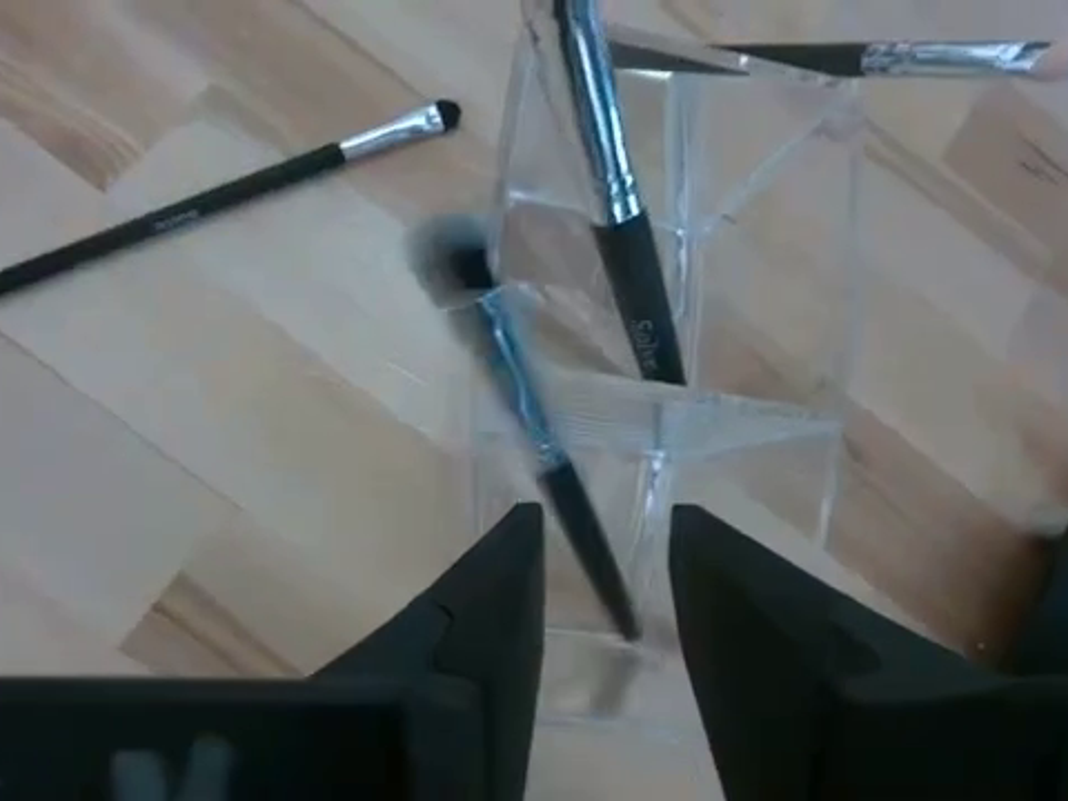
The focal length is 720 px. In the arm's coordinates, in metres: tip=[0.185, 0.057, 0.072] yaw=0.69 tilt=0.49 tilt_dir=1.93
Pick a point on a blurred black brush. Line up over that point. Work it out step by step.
Blurred black brush: pixel (537, 446)
Where the gripper would land: (521, 504)
Gap right in the picture ≈ 0.004 m
Gap up in the picture ≈ 0.016 m
Picture right, in the arm's axes = (cos(yaw), sin(yaw)) = (cos(0.69), sin(0.69)) = (0.771, 0.637)
Picture up, in the arm's axes = (-sin(yaw), cos(yaw)) = (-0.637, 0.771)
Move = gap right × picture right + gap up × picture up = 0.004 × (0.771, 0.637) + 0.016 × (-0.637, 0.771) = (-0.007, 0.015) m
Target = tip + move = (0.185, 0.057) + (-0.007, 0.015) = (0.178, 0.072) m
Distance to move = √((-0.007)² + 0.015²) = 0.017 m
Lined up before moving (within 0.02 m)? 0.017 < 0.02, so yes
